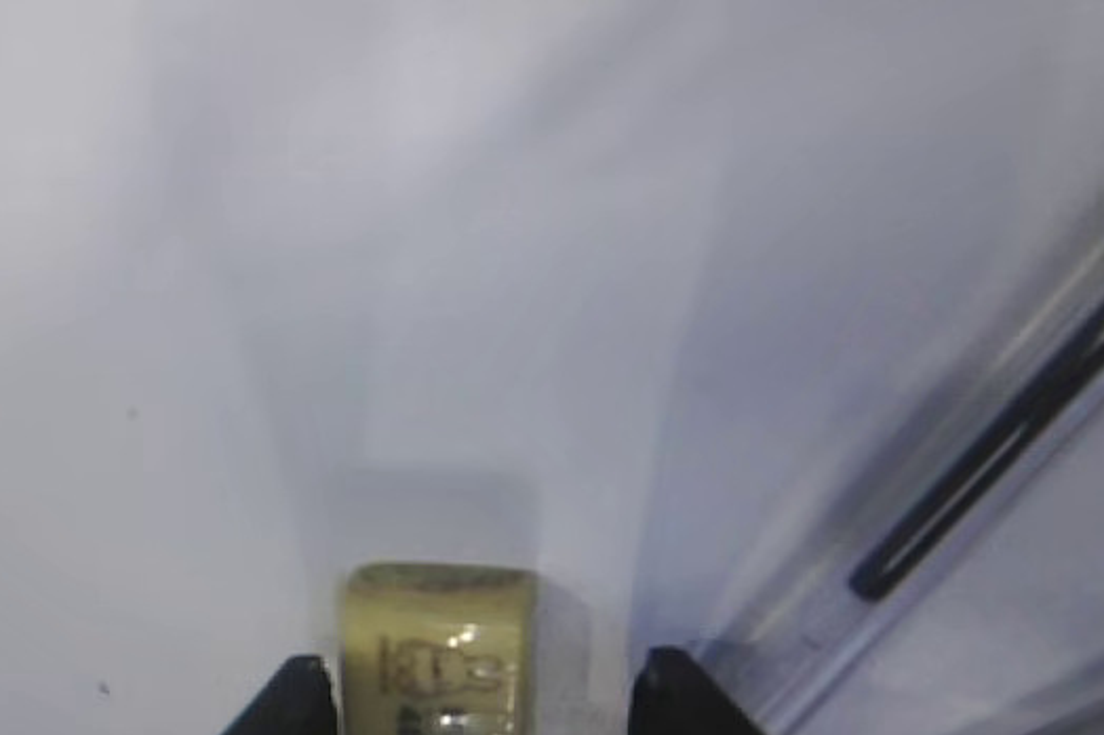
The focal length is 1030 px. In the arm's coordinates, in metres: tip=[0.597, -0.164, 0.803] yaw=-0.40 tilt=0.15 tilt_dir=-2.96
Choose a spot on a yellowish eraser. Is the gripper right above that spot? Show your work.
Yellowish eraser: at (435, 702)
Where the gripper would land: (474, 682)
Gap right in the picture ≈ -0.004 m
Gap up in the picture ≈ 0.000 m
Picture right, in the arm's axes = (cos(yaw), sin(yaw)) = (cos(-0.40), sin(-0.40)) = (0.921, -0.389)
Picture up, in the arm's axes = (-sin(yaw), cos(yaw)) = (0.389, 0.921)
Move = gap right * picture right + gap up * picture up = -0.004 * (0.921, -0.389) + 0.000 * (0.389, 0.921) = (-0.004, 0.002) m
Target = tip + move = (0.597, -0.164) + (-0.004, 0.002) = (0.593, -0.162) m
Length of the move = sqrt((-0.004)^2 + 0.002^2) = 0.004 m
Lined up (within 0.02 m)? 0.004 < 0.02, so yes
